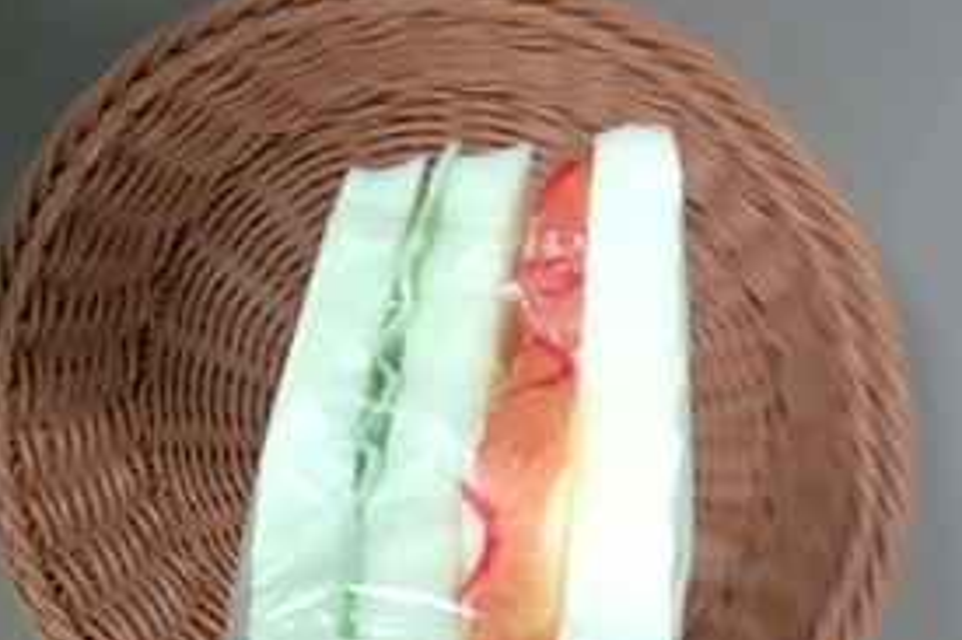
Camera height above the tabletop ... 45.0 cm
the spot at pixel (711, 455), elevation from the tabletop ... 1.8 cm
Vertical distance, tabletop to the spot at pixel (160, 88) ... 5.7 cm
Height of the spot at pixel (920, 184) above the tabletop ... 0.0 cm
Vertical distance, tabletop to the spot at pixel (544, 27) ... 5.7 cm
